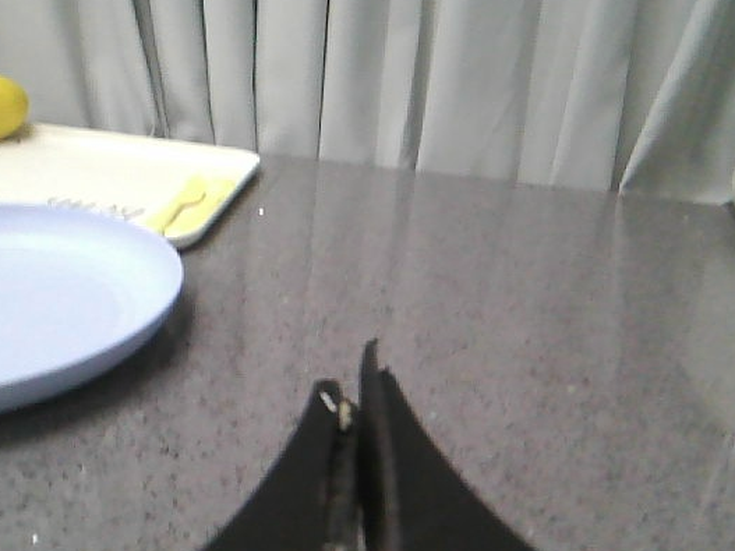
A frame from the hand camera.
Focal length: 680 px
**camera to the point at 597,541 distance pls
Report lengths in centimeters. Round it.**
Maybe 28cm.

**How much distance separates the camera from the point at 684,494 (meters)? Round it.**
The camera is 0.32m from the point at 684,494.

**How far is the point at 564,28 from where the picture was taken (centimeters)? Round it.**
Looks like 71cm.

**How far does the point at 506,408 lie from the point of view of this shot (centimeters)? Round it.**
Roughly 36cm from the viewpoint.

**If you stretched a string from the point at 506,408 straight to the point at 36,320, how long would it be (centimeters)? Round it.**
Around 26cm, point to point.

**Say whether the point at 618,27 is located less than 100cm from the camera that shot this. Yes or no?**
yes

